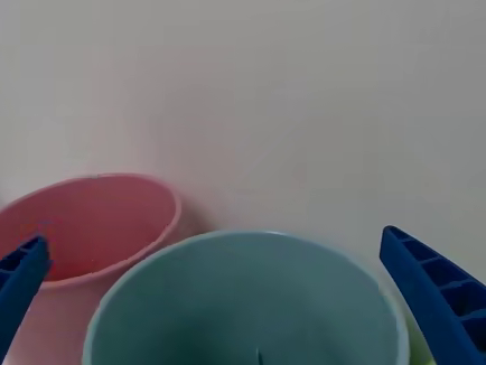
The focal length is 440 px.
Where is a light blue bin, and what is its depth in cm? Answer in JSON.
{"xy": [245, 342], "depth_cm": 31.3}
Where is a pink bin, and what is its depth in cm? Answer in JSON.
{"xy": [72, 228], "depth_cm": 42.3}
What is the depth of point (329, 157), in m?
0.28
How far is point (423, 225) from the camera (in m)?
0.25
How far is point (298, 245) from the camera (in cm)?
29.2
